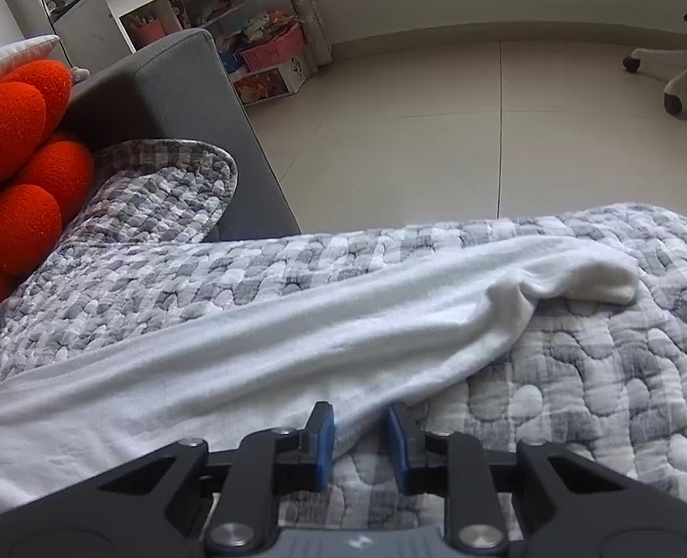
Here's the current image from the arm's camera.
camera depth of the point at (144,245): 0.393 m.
distance from the point at (311,192) to the point at (174,241): 0.684 m.
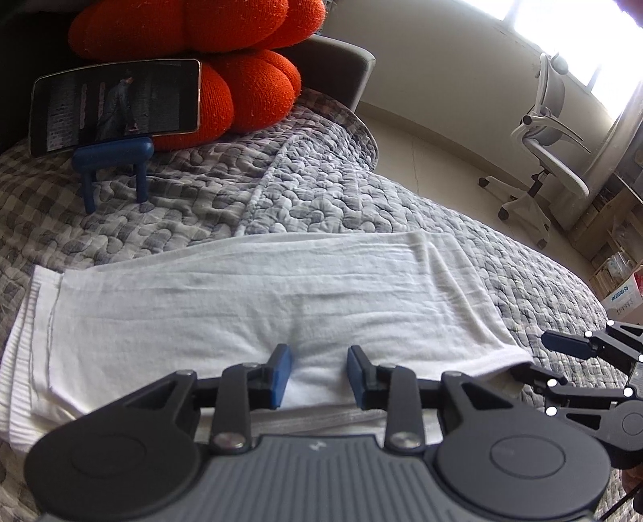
camera depth of the point at (263,245): 0.208 m.
distance from the point at (263,245) to the point at (98,193): 0.176 m.
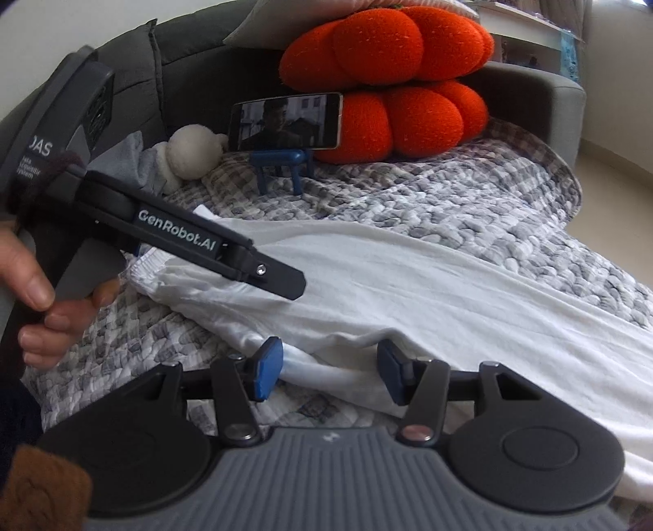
camera depth of the point at (441,189): 0.328 m.
distance from the point at (368,135) to the point at (441,189): 0.120 m.
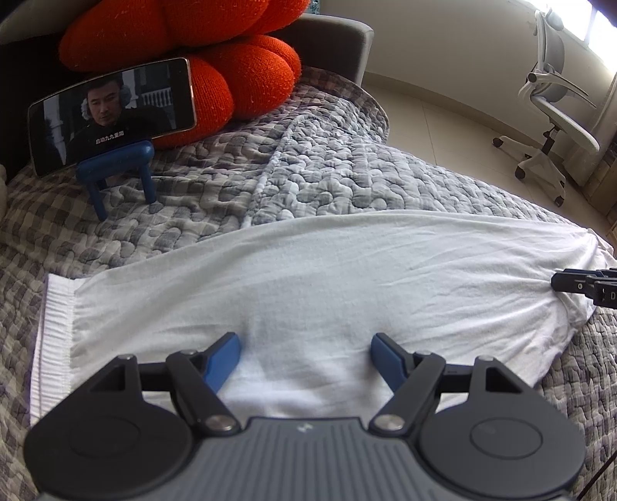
camera depth of the point at (394,410): 0.065 m.
distance from the point at (326,135) to the point at (497,328): 0.290 m.
